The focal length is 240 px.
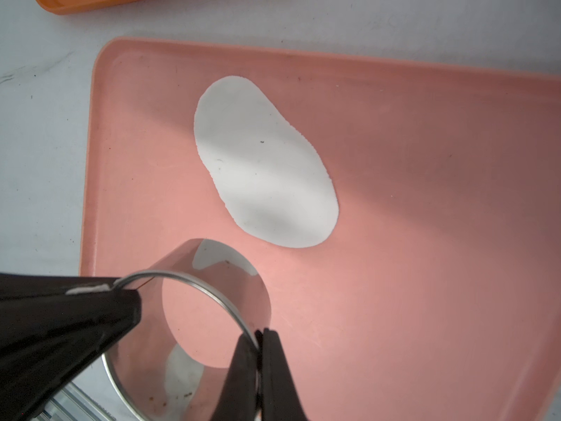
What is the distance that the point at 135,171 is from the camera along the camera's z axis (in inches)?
8.70

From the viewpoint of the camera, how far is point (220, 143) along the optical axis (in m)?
0.196

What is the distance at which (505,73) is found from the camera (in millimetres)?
152

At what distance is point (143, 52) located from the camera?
0.674 ft

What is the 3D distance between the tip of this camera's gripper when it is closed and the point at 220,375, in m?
0.043

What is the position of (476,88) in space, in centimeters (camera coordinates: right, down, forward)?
(11.9, -7.0, 15.6)

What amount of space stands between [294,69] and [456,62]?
102 mm

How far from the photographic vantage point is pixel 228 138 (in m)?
0.194

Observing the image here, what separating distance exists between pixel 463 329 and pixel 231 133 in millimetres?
213

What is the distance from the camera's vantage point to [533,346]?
162mm

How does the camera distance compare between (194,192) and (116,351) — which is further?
(194,192)

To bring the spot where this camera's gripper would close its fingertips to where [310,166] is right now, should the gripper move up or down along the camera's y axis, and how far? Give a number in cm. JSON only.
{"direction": "up", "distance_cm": 8.2}

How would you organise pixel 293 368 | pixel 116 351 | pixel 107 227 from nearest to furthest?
pixel 116 351 < pixel 293 368 < pixel 107 227

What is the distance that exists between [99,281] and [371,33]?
0.676 feet

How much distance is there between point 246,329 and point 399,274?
0.133m

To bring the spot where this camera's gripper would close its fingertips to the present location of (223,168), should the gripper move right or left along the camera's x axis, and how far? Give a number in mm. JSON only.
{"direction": "left", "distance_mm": 42}

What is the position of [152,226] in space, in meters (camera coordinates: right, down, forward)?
(-0.126, 0.014, 0.221)

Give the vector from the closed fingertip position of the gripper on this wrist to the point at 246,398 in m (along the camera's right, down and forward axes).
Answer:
(-0.002, -0.004, -0.032)

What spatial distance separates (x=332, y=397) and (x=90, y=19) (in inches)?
15.49

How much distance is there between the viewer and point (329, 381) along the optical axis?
193 mm

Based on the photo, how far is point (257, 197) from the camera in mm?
192

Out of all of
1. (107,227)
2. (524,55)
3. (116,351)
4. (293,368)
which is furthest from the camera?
(107,227)

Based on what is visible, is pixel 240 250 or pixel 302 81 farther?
pixel 240 250

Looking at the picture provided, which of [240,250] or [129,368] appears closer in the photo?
[129,368]

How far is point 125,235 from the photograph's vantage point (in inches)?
9.08

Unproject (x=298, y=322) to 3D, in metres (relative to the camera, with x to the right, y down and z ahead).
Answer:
(0.014, 0.085, 0.194)

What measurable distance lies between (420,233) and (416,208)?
0.055 feet
